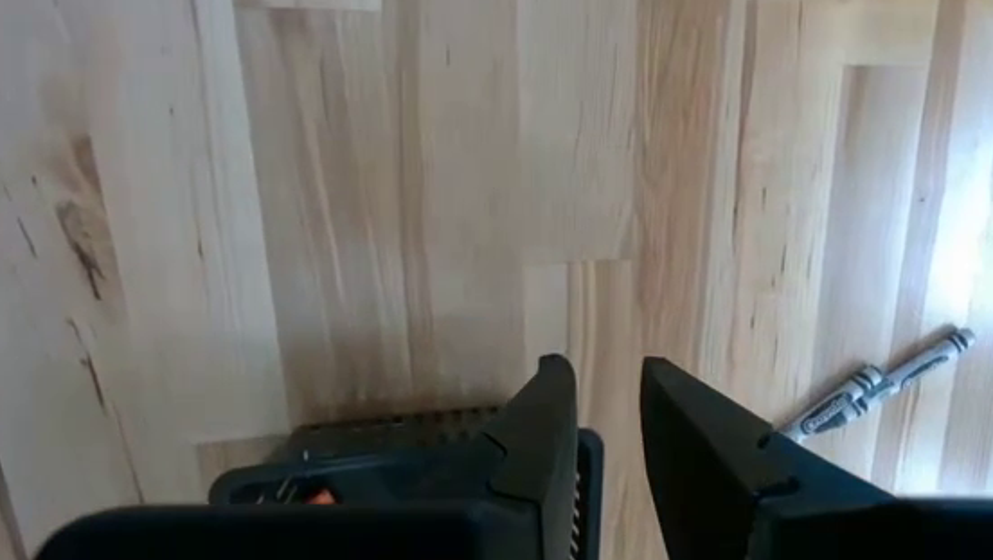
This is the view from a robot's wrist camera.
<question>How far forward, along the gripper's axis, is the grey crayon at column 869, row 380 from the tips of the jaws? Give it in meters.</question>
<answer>Estimated 0.144 m.</answer>
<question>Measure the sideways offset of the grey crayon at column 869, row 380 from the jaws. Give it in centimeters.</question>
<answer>Approximately 13.4 cm right.</answer>
